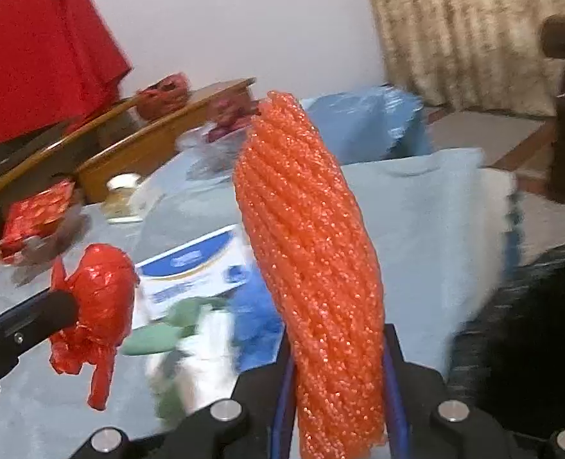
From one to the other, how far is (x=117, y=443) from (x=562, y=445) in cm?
8.8

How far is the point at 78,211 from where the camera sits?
0.810 meters

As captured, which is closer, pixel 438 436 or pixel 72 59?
pixel 438 436

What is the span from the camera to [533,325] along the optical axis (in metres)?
0.261

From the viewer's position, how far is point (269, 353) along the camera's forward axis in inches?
12.24

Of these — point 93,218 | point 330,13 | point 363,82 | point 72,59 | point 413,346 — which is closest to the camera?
point 413,346

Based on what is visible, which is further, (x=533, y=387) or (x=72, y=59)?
(x=72, y=59)

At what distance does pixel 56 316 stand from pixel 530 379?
0.349m

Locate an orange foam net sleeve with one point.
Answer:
(313,257)

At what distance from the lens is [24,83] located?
120.1cm

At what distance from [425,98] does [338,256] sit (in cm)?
255.2

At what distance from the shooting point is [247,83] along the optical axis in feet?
5.237

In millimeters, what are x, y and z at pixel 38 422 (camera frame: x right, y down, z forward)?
(-295, 218, 355)

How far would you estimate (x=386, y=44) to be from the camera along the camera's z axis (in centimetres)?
237.5

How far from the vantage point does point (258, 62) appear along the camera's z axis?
2.030m

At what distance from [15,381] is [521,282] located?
625 mm

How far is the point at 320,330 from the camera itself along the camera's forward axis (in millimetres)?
104

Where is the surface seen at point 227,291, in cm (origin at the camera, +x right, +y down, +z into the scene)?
(-4.9, 5.4, 34.2)
